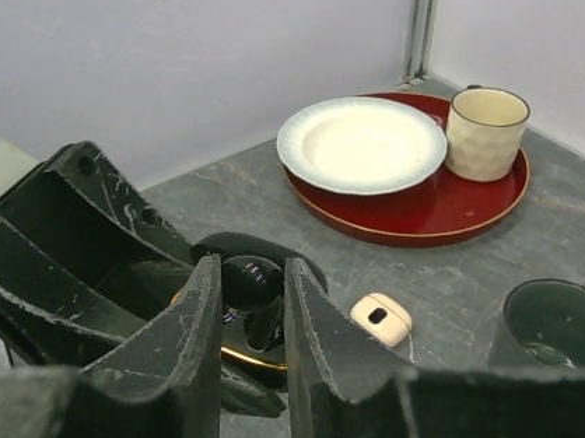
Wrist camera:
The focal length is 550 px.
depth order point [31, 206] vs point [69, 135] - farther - point [69, 135]
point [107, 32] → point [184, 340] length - 0.619 metres
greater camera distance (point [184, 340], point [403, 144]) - point [403, 144]
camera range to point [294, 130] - 0.707 metres
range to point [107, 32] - 0.625 metres
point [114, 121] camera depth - 0.695 metres
